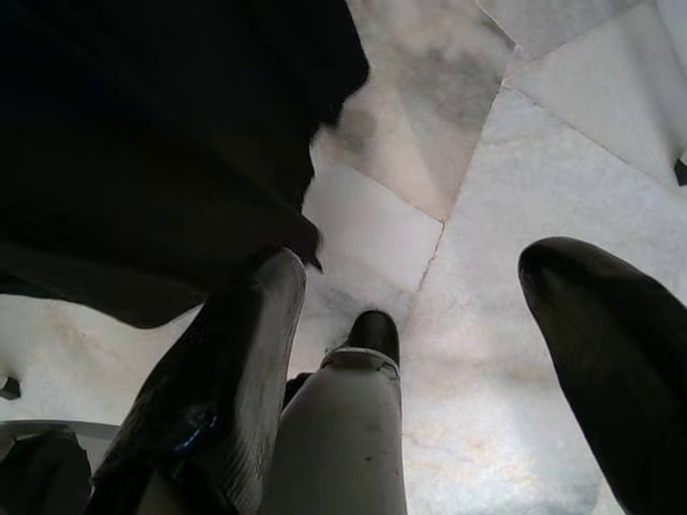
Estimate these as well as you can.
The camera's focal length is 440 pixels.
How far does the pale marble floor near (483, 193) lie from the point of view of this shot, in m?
Maybe 0.60 meters.
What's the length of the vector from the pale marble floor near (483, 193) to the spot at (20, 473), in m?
0.57 meters or so.
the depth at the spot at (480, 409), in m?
About 0.60 meters from the camera.
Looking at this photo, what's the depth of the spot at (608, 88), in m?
Around 0.59 meters.
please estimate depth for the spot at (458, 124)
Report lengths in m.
Maybe 0.61 meters.
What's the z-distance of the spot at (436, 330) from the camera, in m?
I'd estimate 0.60 meters.
